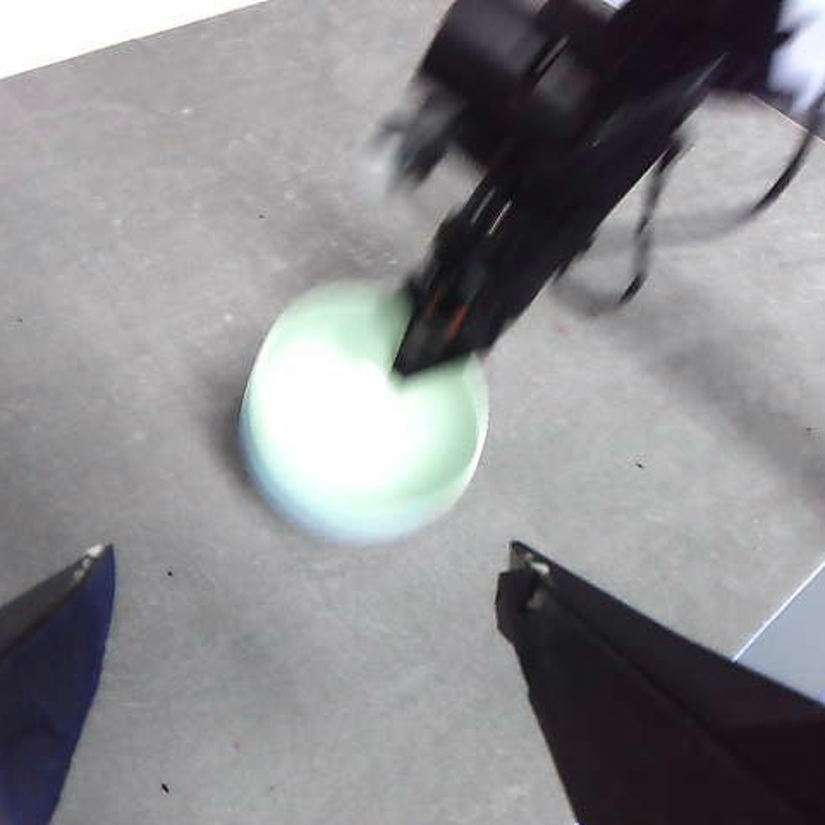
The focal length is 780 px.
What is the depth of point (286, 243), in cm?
68.5
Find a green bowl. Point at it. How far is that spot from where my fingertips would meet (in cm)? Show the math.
Where the fingertips would meet: pixel (309, 570), depth ≈ 13.3 cm
Green bowl: pixel (360, 451), depth ≈ 45.6 cm
Forward = object depth − fingertip depth = 45.6 − 13.3 = 32.3 cm
Right of the fingertips ≈ 3.0 cm
Down from the fingertips ≈ -0.5 cm
Total distance = √(forward² + right² + down²) = √(32.3² + 3.0² + (-0.5)²) = 32.4 cm
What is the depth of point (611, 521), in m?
0.552
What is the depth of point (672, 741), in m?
0.083
